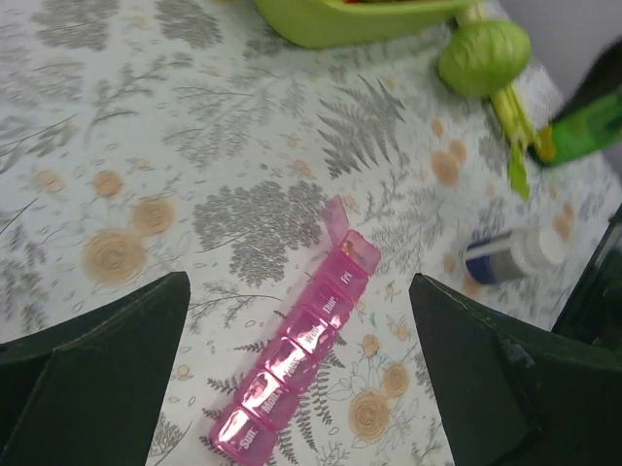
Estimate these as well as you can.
what is distance of the pink pill organiser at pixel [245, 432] to the camera
Answer:
25.0cm.
Determine if the end effector, advanced 20cm along its pointing direction, would still be short of the tray at pixel [312, 23].
Answer:
Yes.
Which way is the pink pill organiser from the gripper, left or right?
Answer:
Left.
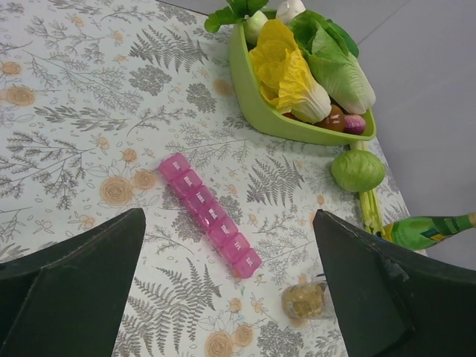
what is distance of the pink pill-organiser strip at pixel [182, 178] to the camera
Answer:
40.1cm.
Which way is the pink pill-organiser strip from the gripper, left or right?
Answer:
Left.
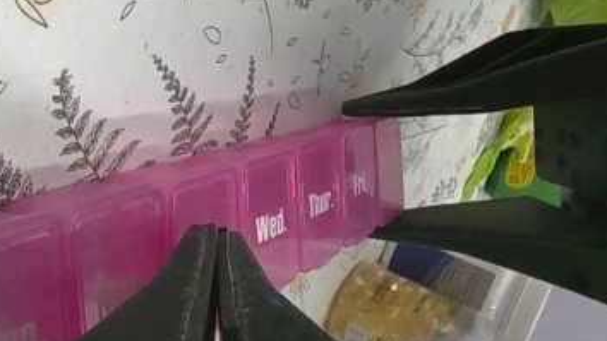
what is distance of the pink pill-organiser strip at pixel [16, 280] to the camera
Answer:
11.3cm.
Which way is the pink pill-organiser strip from the gripper, left or right?
Answer:
Left.
